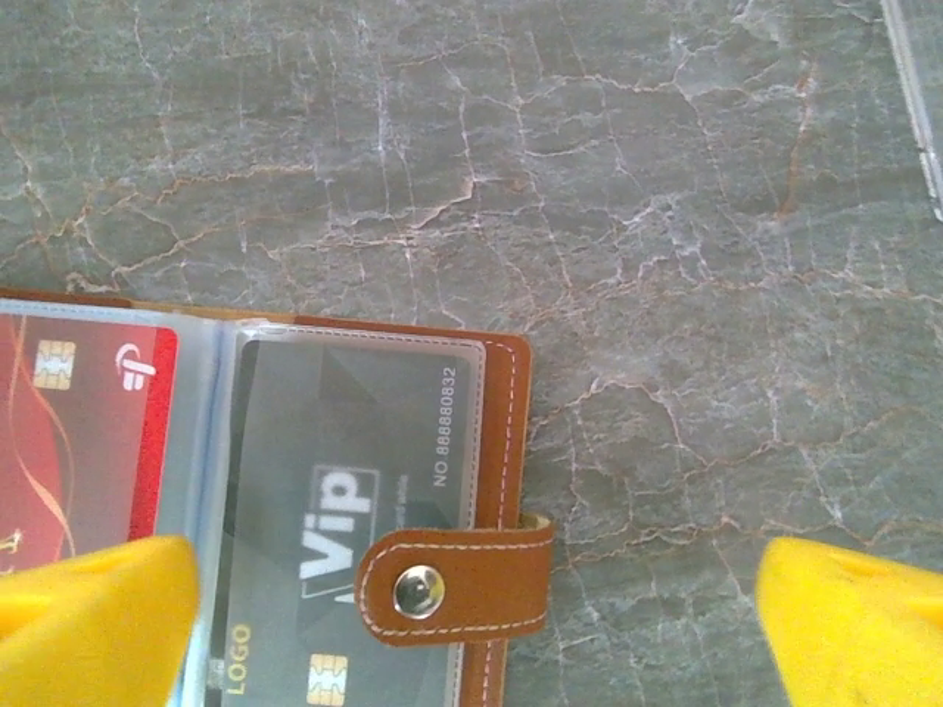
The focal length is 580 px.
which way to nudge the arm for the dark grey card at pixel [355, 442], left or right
left
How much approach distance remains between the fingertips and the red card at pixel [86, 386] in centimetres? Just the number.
4.3
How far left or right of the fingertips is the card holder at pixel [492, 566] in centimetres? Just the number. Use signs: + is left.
-0.3
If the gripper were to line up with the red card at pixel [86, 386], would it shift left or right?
left
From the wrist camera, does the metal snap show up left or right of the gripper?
left
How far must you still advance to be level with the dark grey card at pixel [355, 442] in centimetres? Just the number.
3.7
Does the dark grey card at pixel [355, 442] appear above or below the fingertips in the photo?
Above
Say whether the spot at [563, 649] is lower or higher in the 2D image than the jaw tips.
Lower
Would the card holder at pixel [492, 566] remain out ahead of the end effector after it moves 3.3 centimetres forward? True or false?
False
